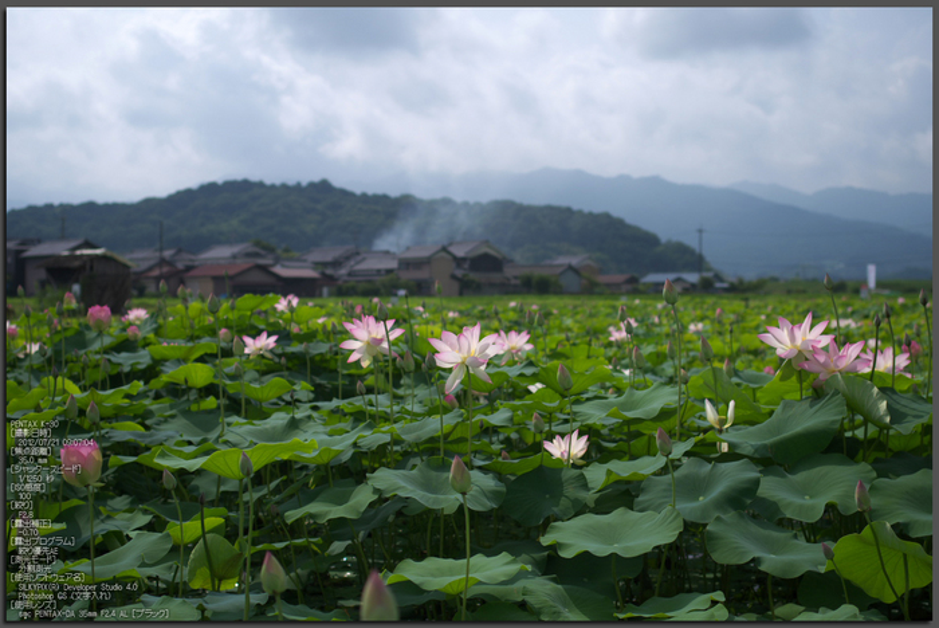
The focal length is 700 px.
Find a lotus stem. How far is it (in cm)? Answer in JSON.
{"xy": [467, 544], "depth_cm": 184.0}
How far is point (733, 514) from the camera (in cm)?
195.3
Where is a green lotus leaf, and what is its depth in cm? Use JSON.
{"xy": [439, 486], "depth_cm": 200.5}
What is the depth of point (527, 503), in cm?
201.8
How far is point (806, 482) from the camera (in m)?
1.999
